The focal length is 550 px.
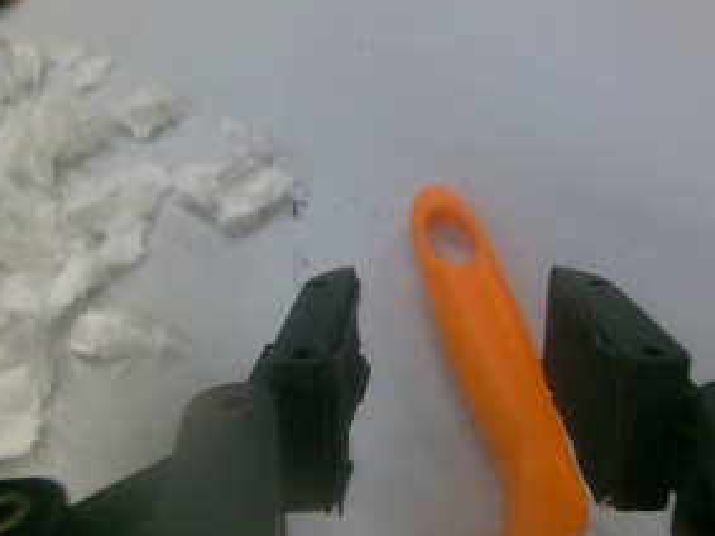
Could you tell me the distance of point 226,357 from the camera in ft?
0.581

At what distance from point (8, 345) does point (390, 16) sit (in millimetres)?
210

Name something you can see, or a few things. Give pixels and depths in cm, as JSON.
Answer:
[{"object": "pale grey table covering", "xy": [688, 140], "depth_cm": 20.2}, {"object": "small hand brush", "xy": [493, 365], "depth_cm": 15.2}]

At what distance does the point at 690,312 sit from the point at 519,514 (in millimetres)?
86

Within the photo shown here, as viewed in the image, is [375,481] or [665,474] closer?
[665,474]

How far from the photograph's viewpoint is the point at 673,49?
0.230 metres

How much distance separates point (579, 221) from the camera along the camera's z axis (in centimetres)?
18.8

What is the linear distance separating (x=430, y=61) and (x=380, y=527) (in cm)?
19.1

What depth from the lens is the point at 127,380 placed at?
177 mm

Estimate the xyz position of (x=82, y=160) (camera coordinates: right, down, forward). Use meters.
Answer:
(-0.111, -0.043, 0.232)

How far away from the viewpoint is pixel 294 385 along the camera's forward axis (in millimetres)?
74

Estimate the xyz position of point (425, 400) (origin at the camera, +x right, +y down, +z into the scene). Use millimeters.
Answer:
(20, 39, 161)

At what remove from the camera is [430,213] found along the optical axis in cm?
19.4

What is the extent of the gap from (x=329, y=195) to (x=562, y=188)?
86 millimetres

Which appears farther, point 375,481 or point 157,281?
point 157,281

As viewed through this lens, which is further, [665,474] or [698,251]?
[698,251]

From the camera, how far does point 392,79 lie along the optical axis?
240 mm

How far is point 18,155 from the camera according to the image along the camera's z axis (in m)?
0.239
